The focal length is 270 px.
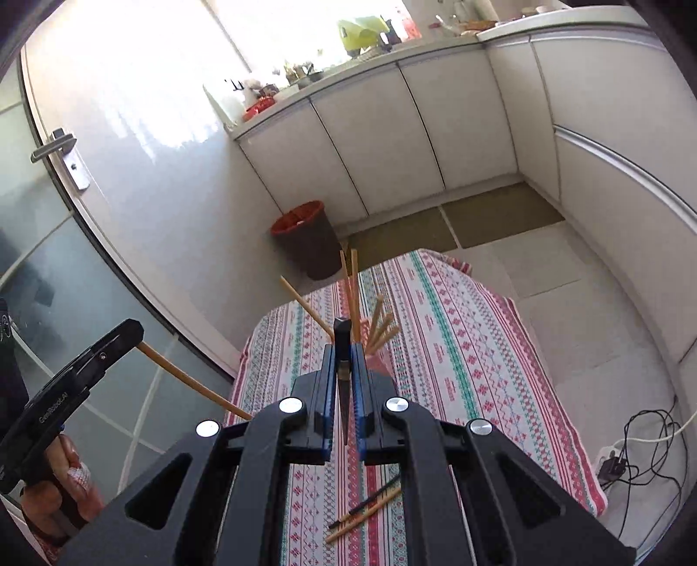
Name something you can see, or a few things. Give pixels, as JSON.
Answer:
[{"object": "black chopstick", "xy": [343, 383]}, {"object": "pink holder", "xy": [379, 362]}]

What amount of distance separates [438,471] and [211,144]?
1193 mm

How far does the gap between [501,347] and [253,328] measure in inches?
30.77

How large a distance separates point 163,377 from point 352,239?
1.113 m

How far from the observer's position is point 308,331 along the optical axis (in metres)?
0.609

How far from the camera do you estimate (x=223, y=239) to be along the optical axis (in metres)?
0.871

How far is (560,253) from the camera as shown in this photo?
0.707 m

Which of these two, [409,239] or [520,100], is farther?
[409,239]

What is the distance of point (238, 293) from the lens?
878 mm

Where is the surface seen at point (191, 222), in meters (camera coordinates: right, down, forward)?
(-0.487, -0.209, 0.742)

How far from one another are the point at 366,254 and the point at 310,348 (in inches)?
29.01

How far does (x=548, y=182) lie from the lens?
30.30 inches

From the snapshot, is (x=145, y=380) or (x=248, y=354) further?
(x=248, y=354)

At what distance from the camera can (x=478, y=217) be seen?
1047 mm

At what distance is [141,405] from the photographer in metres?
0.363

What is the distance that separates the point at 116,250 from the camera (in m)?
0.391

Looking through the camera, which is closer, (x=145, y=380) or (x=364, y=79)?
(x=145, y=380)

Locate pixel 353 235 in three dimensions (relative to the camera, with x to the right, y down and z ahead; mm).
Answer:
(51, -275, 1397)
